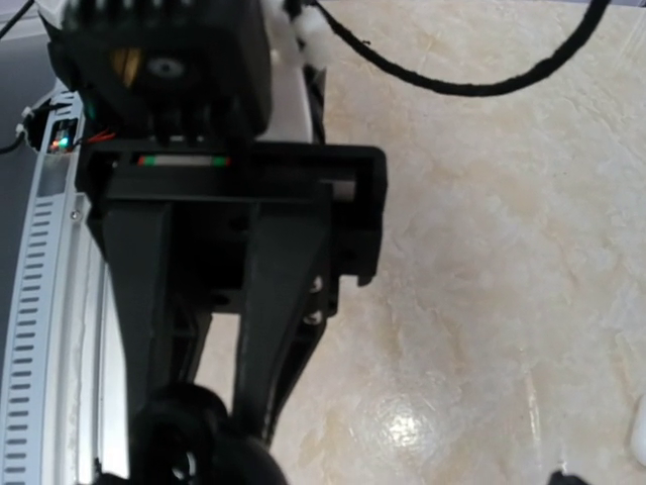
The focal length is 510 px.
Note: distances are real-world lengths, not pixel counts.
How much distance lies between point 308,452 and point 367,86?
0.371m

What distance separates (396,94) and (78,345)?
0.393 meters

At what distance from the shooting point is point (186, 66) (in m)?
0.093

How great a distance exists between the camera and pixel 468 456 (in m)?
0.358

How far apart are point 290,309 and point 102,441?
11.75 inches

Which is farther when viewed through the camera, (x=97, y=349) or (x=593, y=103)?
(x=593, y=103)

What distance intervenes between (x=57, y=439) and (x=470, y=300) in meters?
0.347

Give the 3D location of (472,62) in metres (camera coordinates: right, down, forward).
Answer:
(0.179, -0.209, 0.564)

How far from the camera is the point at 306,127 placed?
0.525 feet

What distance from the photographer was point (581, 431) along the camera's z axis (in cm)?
36.5

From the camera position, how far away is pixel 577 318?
412mm

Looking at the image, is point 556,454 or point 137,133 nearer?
point 556,454

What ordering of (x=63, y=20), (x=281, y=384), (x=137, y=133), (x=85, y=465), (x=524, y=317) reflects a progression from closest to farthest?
(x=63, y=20) → (x=281, y=384) → (x=85, y=465) → (x=524, y=317) → (x=137, y=133)

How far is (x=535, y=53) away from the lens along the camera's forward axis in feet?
1.905

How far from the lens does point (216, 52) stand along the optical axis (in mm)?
88

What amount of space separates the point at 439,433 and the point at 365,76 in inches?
14.64

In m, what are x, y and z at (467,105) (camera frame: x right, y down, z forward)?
(0.160, -0.146, 0.528)

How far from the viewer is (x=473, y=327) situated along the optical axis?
0.407m

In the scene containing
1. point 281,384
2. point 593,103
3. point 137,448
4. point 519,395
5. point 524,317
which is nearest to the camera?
point 137,448

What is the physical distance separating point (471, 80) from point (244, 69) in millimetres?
513

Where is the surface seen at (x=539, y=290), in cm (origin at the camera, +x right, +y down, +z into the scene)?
(19.2, 4.1, 42.5)

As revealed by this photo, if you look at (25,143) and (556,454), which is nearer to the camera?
(556,454)

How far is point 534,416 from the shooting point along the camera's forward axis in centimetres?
37.2
